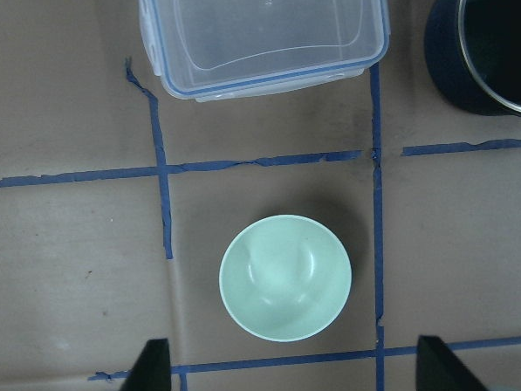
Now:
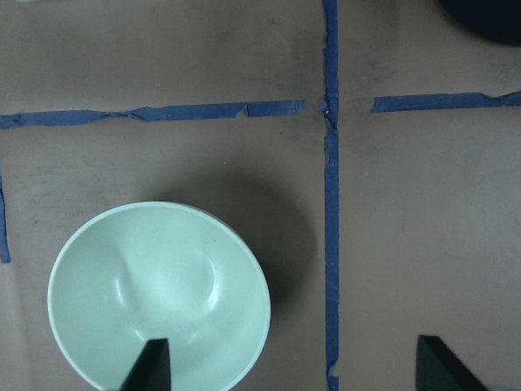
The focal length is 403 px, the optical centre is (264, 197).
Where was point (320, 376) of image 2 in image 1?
[372, 326]
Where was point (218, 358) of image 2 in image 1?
[313, 311]
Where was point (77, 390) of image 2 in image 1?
[211, 343]
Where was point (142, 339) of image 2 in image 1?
[262, 303]
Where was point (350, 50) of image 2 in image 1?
[387, 120]
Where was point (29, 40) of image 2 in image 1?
[193, 119]
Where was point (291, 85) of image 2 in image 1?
[353, 141]
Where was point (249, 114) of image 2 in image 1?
[327, 160]
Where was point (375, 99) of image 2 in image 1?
[403, 148]
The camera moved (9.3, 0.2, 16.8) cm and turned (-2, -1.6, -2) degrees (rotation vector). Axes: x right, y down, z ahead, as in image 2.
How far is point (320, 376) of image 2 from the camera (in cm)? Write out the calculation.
Same point in image 1: (372, 326)
Lens distortion: small
With the camera's turn undone = (372, 326) rotated by (2, 1.6, 2) degrees = (379, 315)
Parallax in y = 315 - 376 = -61 px
Pixels from centre = 315 - 197 = 118 px
Depth = (focal length · move down - pixels from centre · move ahead) / parallax = (403 · 0.2 - 118 · 16.8) / (-61) = (80.6 - 1982.4) / (-61) = -1901.8 / (-61) = 31.2 cm
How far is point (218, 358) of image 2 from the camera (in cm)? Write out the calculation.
Same point in image 1: (313, 311)
Lens distortion: small
With the camera's turn undone = (313, 311) rotated by (2, 1.6, 2) degrees = (320, 298)
Parallax in x = 320 - 218 = 102 px
Pixels from centre = 320 - 264 = 56 px
Depth = (focal length · move right - pixels from centre · move ahead) / parallax = (403 · 9.3 - 56 · 16.8) / 102 = (3747.9 - 940.8) / 102 = 2807.1 / 102 = 27.5 cm
